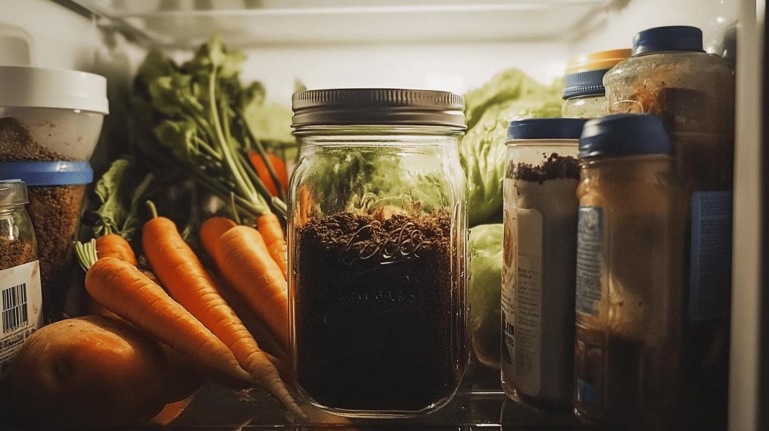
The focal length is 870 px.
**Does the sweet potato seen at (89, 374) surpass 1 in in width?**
yes

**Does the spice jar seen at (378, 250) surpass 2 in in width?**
yes

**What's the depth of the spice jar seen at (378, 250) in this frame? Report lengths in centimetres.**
43.3 cm.

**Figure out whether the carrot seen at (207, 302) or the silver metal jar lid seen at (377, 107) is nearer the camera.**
Should be the silver metal jar lid.

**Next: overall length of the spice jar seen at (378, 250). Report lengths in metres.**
It's 0.165 m long.

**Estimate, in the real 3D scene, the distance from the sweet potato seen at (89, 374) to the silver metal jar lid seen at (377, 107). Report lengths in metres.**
Roughly 0.204 m in a straight line.

